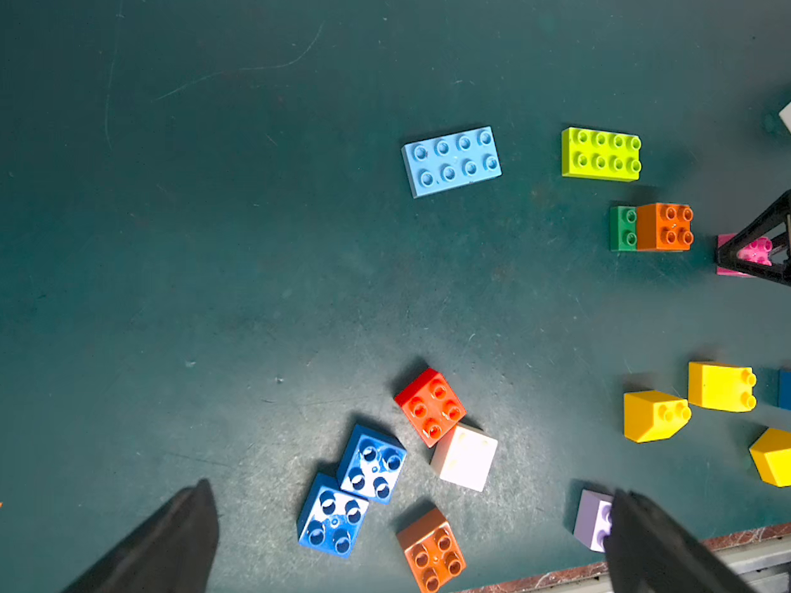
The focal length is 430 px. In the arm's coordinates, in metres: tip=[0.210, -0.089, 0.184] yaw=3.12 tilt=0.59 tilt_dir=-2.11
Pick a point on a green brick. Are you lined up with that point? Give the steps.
Green brick: at (623, 228)
Spot straight below the gripper: (324, 376)
Gap right in the image ≈ 0.215 m
Gap up in the image ≈ 0.092 m
Image right, in the arm's axes = (cos(yaw), sin(yaw)) = (cos(3.12), sin(3.12)) = (-1.000, 0.022)
Image up, in the arm's axes = (-sin(yaw), cos(yaw)) = (-0.022, -1.000)
Move = gap right * image right + gap up * image up = 0.215 * (-1.000, 0.022) + 0.092 * (-0.022, -1.000) = (-0.217, -0.087) m
New position = tip + move = (0.210, -0.089) + (-0.217, -0.087) = (-0.007, -0.176) m
Distance to move = sqrt((-0.217)^2 + (-0.087)^2) = 0.234 m
Lined up (within 0.02 m)? 0.234 >= 0.02, so no
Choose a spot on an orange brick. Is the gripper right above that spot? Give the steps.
Orange brick: at (665, 226)
Spot straight below the gripper: (324, 376)
Gap right in the image ≈ 0.234 m
Gap up in the image ≈ 0.091 m
Image right, in the arm's axes = (cos(yaw), sin(yaw)) = (cos(3.12), sin(3.12)) = (-1.000, 0.022)
Image up, in the arm's axes = (-sin(yaw), cos(yaw)) = (-0.022, -1.000)
Move = gap right * image right + gap up * image up = 0.234 * (-1.000, 0.022) + 0.091 * (-0.022, -1.000) = (-0.236, -0.086) m
New position = tip + move = (0.210, -0.089) + (-0.236, -0.086) = (-0.026, -0.175) m
Distance to move = sqrt((-0.236)^2 + (-0.086)^2) = 0.251 m
Lined up (within 0.02 m)? 0.251 >= 0.02, so no
